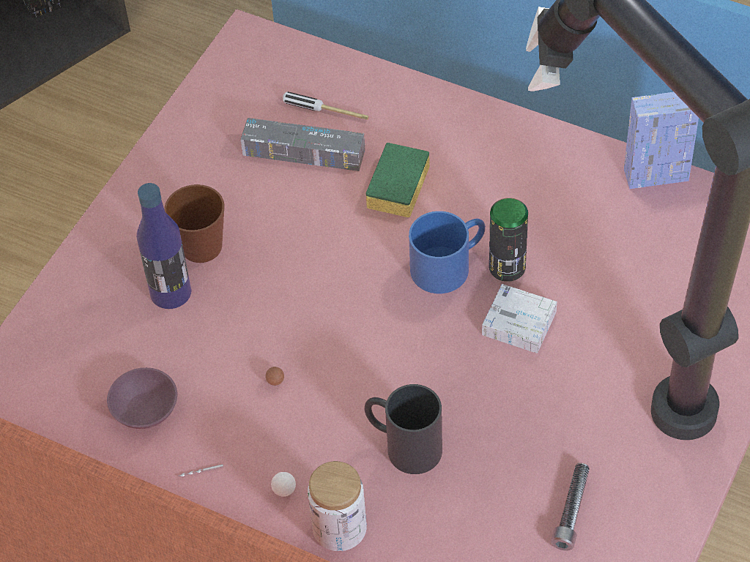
So how far away from us is the bottle in this picture?
Options: 4.4 feet | 8.3 feet
8.3 feet
What's the minimum gripper opening that fits around the bowl?
Options: 0.2 feet | 0.5 feet | 0.3 feet | 0.1 feet
0.3 feet
I'd like to know the width of the jar.
0.2 feet
